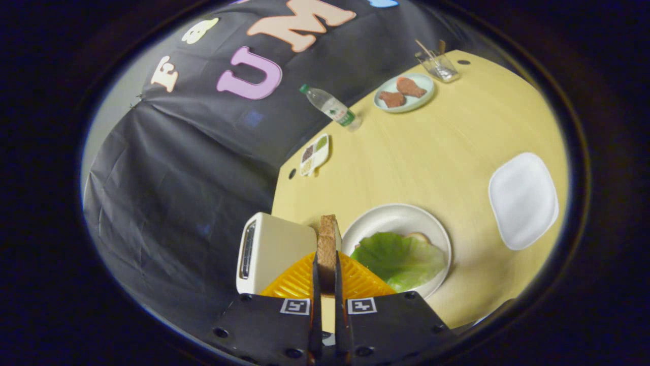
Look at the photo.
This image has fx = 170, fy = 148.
Quick one: depth of the plate at column 396, row 216? No need to be exact.
Answer: Approx. 271 millimetres
Depth reading at the bread slice at column 327, row 249? No need to be exact.
Answer: Approx. 125 millimetres
What's the camera's distance to the toaster at column 271, row 251? No need to be exact.
Answer: Approx. 281 millimetres
In this picture, how far from the camera is the point at column 456, row 134? No need to be exact.
Answer: Approx. 242 millimetres
Let me know the depth of the point at column 359, row 170. No need to be exact.
Answer: Approx. 414 millimetres
